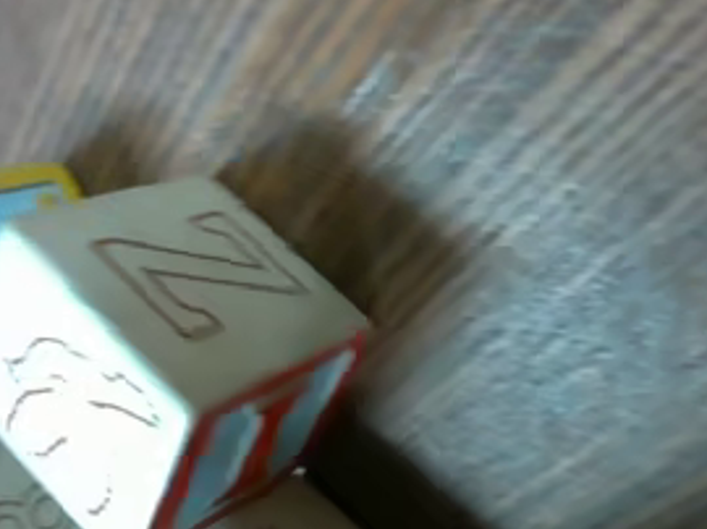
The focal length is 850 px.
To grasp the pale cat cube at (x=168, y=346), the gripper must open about 3.8 cm.
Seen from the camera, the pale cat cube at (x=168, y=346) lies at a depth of 8.3 cm.
